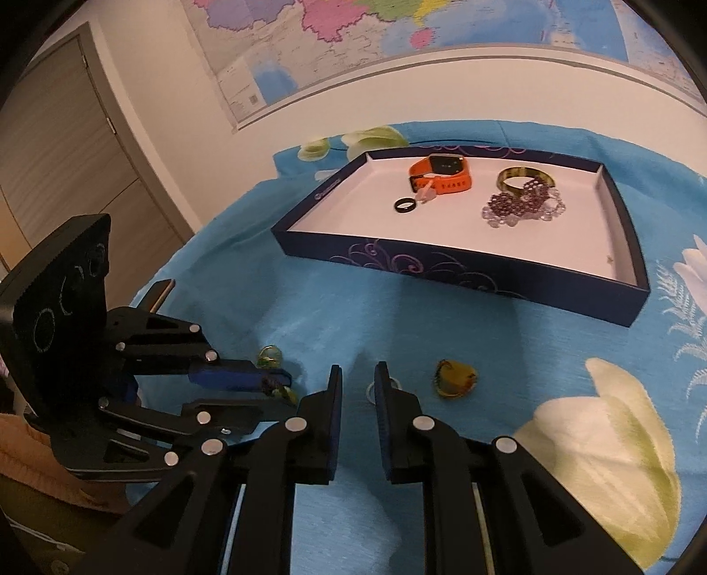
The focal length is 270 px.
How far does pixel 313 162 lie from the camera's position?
469 millimetres

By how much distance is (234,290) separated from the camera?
9.96 inches

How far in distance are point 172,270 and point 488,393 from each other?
17.65 inches

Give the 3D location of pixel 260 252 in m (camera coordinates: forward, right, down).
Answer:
(0.287, -0.106, -0.060)

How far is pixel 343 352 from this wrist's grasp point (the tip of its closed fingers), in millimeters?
35

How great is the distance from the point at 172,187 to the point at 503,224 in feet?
4.484

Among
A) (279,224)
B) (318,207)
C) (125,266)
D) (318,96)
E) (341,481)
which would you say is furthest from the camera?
(125,266)

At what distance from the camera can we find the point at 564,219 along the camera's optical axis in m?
0.167

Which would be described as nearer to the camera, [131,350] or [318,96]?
[131,350]

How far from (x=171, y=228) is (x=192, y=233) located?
127 mm

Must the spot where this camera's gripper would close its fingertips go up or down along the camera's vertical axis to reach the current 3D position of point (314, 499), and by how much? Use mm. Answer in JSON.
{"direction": "down", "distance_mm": 57}

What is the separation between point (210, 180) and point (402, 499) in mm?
1035

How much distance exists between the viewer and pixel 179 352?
0.438 feet

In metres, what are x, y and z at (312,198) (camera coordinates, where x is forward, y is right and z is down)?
(0.275, -0.047, -0.116)

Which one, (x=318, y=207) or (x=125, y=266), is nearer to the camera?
(x=318, y=207)

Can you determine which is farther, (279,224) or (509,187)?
(279,224)

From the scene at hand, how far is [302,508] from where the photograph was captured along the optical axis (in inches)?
4.11

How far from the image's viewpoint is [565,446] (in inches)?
3.21

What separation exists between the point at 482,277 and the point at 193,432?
0.571 ft

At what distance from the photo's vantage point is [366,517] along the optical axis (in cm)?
9.4

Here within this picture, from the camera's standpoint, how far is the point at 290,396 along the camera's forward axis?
0.145 m

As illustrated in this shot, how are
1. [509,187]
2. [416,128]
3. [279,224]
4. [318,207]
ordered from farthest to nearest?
[416,128], [318,207], [279,224], [509,187]

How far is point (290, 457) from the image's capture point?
6.7 cm

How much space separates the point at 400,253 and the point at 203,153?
881mm

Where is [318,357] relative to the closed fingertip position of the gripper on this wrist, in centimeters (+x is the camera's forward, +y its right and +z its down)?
(3.6, -2.4, -0.5)

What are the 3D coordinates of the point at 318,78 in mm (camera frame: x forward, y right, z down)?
(340, -62, -388)

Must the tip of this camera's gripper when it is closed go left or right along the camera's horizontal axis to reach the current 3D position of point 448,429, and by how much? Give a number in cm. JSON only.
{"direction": "right", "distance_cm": 2.8}
